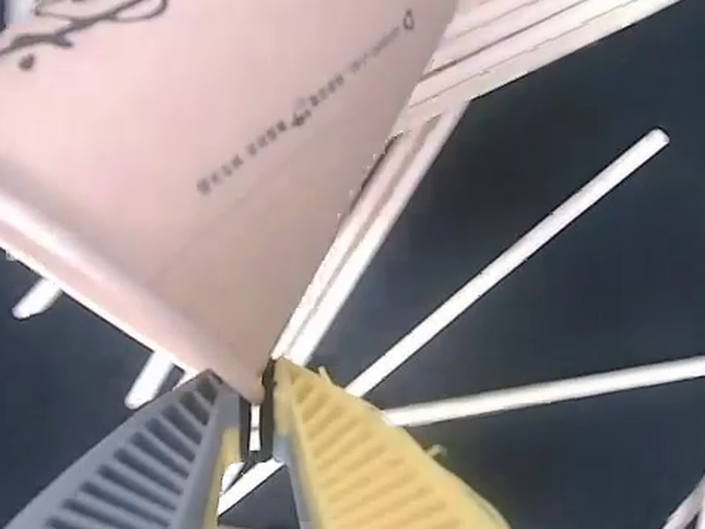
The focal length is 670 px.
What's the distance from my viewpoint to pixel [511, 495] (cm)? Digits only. 23.5
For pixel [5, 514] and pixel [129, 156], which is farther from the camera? pixel [5, 514]
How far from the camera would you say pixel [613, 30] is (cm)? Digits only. 21.4
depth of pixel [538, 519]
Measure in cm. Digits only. 23.5
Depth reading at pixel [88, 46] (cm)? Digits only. 9.9
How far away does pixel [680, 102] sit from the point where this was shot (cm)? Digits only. 21.8
